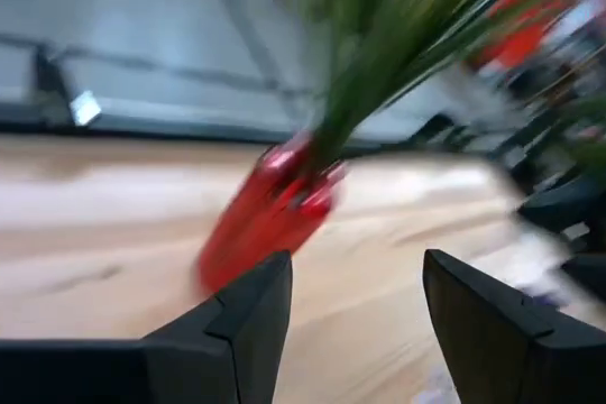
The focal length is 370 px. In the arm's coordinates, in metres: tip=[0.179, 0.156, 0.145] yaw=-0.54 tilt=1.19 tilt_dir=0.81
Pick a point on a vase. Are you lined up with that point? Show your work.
Vase: at (266, 213)
Going straight down, the gripper lands: below the picture
Error right in the picture ≈ -0.012 m
Error up in the picture ≈ 0.074 m
Picture right, in the arm's axes = (cos(yaw), sin(yaw)) = (cos(-0.54), sin(-0.54)) = (0.858, -0.514)
Picture up, in the arm's axes = (-sin(yaw), cos(yaw)) = (0.514, 0.858)
Move = error right · picture right + error up · picture up = -0.012 · (0.858, -0.514) + 0.074 · (0.514, 0.858) = (0.028, 0.070) m
Target = tip + move = (0.179, 0.156) + (0.028, 0.070) = (0.207, 0.226) m
Length of the move = √(0.028² + 0.070²) = 0.075 m
Lined up (within 0.02 m)? 0.075 ≥ 0.02, so no
